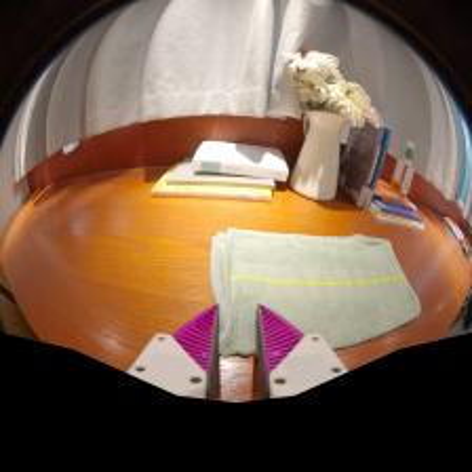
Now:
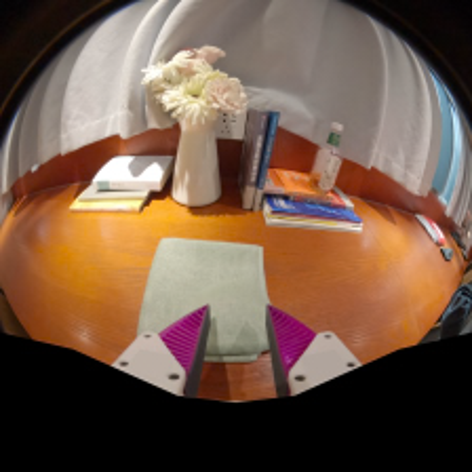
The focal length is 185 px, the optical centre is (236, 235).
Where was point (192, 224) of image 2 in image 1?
[331, 217]
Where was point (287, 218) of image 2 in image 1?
[388, 216]
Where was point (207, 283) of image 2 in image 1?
[377, 267]
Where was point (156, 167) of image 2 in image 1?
[272, 157]
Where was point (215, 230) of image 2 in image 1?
[351, 224]
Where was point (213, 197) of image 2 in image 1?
[333, 193]
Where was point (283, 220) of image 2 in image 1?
[386, 217]
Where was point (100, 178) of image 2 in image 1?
[202, 158]
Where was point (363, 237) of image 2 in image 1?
[424, 234]
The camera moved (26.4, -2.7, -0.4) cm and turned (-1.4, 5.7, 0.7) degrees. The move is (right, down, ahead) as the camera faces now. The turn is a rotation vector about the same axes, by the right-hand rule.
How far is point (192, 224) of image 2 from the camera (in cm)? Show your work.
Same point in image 1: (331, 217)
Lens distortion: too large to triangulate
Estimated depth ≈ 38.9 cm
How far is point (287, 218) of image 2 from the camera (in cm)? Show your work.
Same point in image 1: (388, 216)
Lens distortion: too large to triangulate
Estimated depth ≈ 41.5 cm
